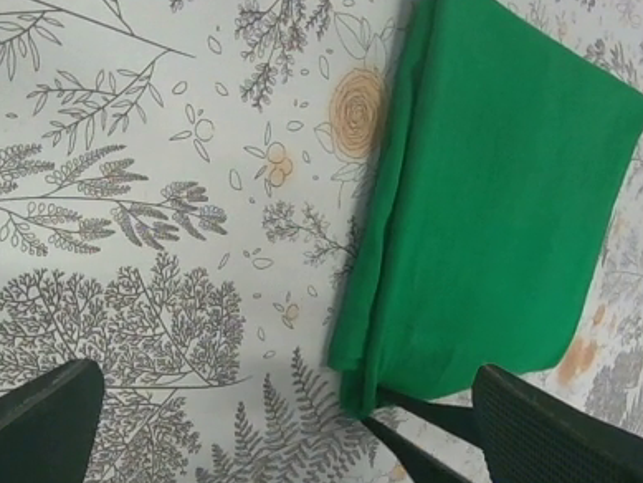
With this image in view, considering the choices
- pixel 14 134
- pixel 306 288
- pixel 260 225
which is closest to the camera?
pixel 14 134

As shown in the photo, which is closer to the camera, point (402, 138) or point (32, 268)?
point (32, 268)

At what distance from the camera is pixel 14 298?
197 mm

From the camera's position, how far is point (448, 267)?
0.340 metres

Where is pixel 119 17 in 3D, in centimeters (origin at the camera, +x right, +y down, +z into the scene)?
(-6.3, -7.0, 20.5)

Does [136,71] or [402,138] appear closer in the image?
[136,71]

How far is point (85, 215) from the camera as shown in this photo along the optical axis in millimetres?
209

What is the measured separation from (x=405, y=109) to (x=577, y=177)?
0.573 feet

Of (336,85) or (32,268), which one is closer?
(32,268)

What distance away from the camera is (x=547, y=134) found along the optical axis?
1.247 ft

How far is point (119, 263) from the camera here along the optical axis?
0.222m

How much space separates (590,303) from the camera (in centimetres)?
56.3

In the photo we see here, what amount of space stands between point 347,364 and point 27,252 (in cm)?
16.5

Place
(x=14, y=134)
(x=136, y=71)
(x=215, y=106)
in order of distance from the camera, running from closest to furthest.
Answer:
(x=14, y=134) < (x=136, y=71) < (x=215, y=106)

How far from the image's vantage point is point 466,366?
0.377 metres

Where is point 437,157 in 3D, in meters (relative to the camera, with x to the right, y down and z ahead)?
(0.054, -0.038, 0.310)

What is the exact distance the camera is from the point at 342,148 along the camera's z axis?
29.3 centimetres

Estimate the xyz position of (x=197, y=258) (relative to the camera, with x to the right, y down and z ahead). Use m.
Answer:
(-0.047, 0.007, 0.246)

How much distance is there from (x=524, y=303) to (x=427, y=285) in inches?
4.36

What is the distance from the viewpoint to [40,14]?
18.7 centimetres

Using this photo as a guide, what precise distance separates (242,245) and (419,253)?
9.8 cm

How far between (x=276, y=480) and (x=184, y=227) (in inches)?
5.63

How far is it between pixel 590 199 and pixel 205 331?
0.299 meters
